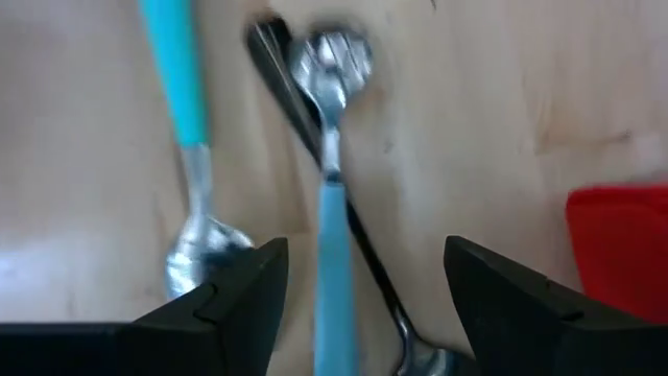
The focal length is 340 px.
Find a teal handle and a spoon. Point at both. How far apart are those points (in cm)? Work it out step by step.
Teal handle: at (186, 98), depth ≈ 12.1 cm
Spoon: at (207, 243), depth ≈ 12.0 cm
Gap across the image ≈ 5.2 cm
Depth gap = 12.1 − 12.0 = 0.1 cm
Total distance = √(gap across the image² + depth gap²) = √(5.2² + 0.1²) = 5.2 cm
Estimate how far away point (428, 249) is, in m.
0.123
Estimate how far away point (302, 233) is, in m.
0.126
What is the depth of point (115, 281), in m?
0.130
